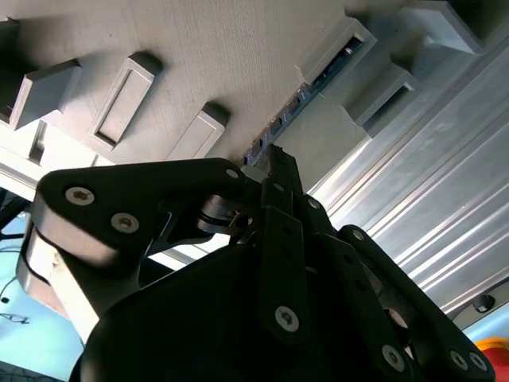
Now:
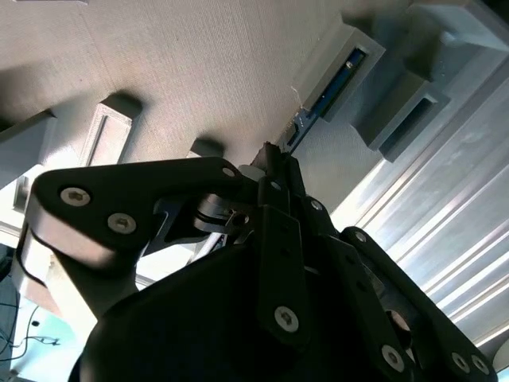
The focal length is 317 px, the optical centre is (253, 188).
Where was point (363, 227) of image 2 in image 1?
[344, 204]
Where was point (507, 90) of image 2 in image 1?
[473, 90]
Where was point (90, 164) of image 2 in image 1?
[108, 114]
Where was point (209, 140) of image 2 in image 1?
[218, 105]
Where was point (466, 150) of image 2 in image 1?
[437, 138]
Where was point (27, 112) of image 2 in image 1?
[55, 59]
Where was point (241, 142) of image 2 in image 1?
[246, 109]
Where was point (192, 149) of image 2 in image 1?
[202, 110]
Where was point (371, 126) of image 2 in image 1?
[359, 106]
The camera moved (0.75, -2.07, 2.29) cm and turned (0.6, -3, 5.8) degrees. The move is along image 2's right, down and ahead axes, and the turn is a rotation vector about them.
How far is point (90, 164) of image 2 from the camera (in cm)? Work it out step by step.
Match in image 1: (108, 114)
Lens distortion: small
Without the rotation = (108, 114) rotated by (-0.6, 3, -5.8) degrees = (122, 133)
Disparity in x = 122 - 90 = 32 px
Pixels from centre = 122 - 253 = -131 px
Depth = (focal length * move right - pixels from centre * move ahead) / disparity = (317 * 0.75 - (-131) * 2.29) / 32 = (237.75 - (-299.99)) / 32 = 537.74 / 32 = 16.8 cm
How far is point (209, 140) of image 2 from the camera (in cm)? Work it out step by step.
Match in image 1: (218, 105)
Lens distortion: small
Without the rotation = (218, 105) rotated by (-0.6, 3, -5.8) degrees = (227, 112)
Disparity in y = 112 - 140 = -28 px
Pixels from centre = 112 - 188 = -76 px
Depth = (focal length * move down - pixels from centre * move ahead) / disparity = (317 * (-2.07) - (-76) * 2.29) / (-28) = (-656.19 - (-174.04)) / (-28) = -482.15 / (-28) = 17.2 cm
